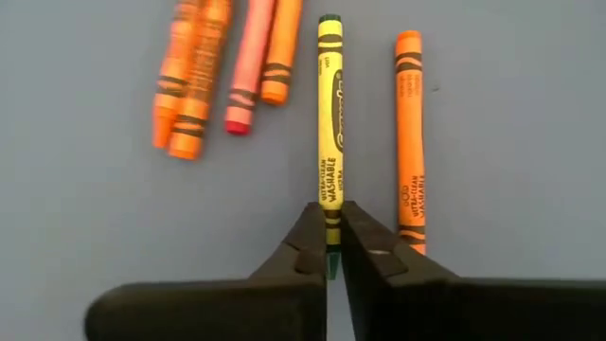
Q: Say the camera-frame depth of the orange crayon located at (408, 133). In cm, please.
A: ~10.2cm
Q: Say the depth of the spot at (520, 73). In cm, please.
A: ~11.4cm
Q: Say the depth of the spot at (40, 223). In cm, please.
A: ~10.4cm
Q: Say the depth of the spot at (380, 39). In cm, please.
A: ~11.2cm
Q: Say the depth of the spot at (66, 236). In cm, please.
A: ~10.4cm
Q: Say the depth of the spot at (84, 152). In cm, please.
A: ~10.6cm
